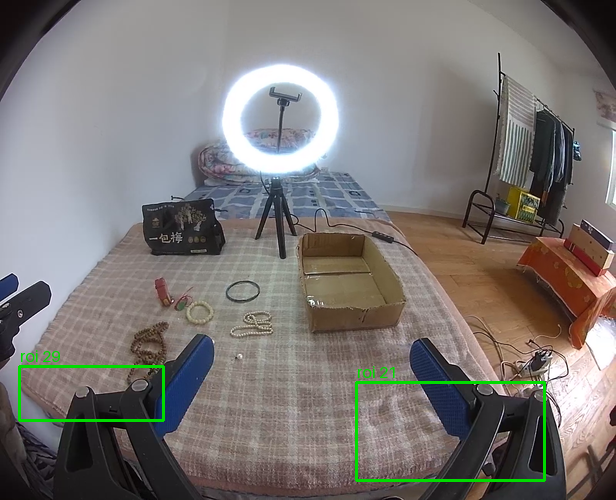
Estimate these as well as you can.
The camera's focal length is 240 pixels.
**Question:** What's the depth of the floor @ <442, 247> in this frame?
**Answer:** Roughly 1.438 meters.

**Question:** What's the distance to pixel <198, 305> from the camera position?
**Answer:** Roughly 0.431 meters.

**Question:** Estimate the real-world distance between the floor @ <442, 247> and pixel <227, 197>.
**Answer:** Roughly 1.380 meters.

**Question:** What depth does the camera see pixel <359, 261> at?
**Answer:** Roughly 0.576 meters.

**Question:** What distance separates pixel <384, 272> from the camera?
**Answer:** Roughly 0.474 meters.

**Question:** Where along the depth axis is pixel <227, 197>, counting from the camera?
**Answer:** Roughly 1.080 meters.

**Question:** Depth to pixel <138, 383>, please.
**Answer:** Roughly 0.061 meters.

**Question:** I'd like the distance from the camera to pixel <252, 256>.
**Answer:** Roughly 0.595 meters.

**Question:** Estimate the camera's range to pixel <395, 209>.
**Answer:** Roughly 1.966 meters.

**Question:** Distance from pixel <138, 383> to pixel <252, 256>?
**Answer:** Roughly 0.545 meters.

